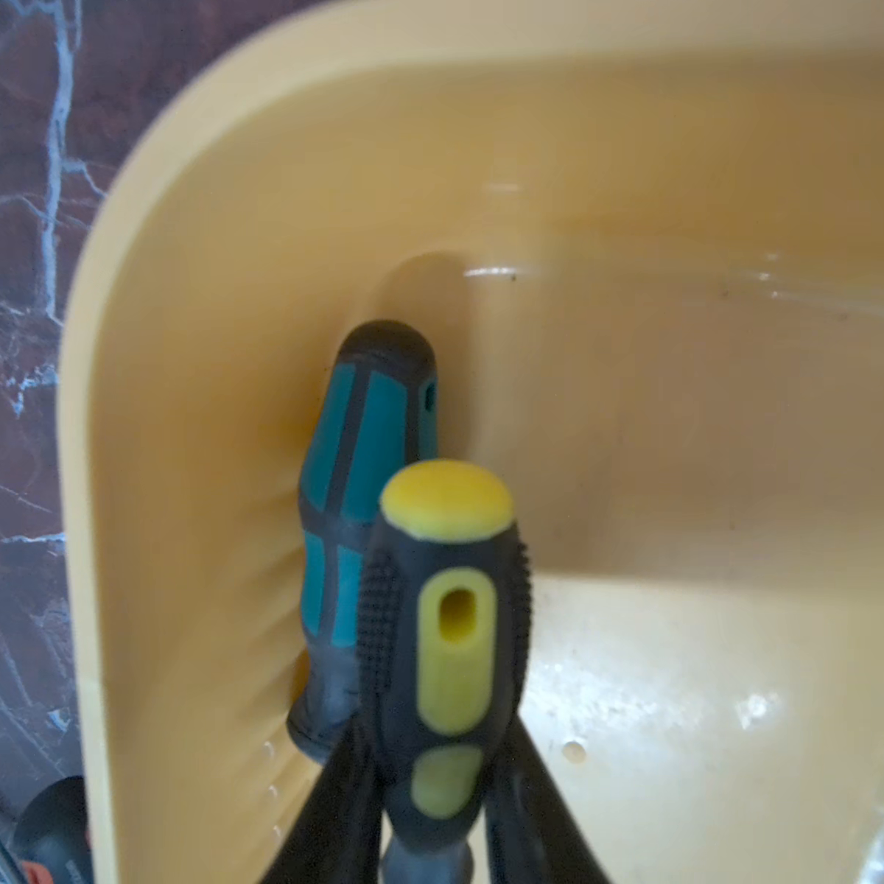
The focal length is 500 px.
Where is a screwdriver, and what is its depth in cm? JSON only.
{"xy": [375, 431], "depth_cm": 9.5}
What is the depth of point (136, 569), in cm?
8.0
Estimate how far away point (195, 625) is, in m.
0.095
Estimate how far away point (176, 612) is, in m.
0.090
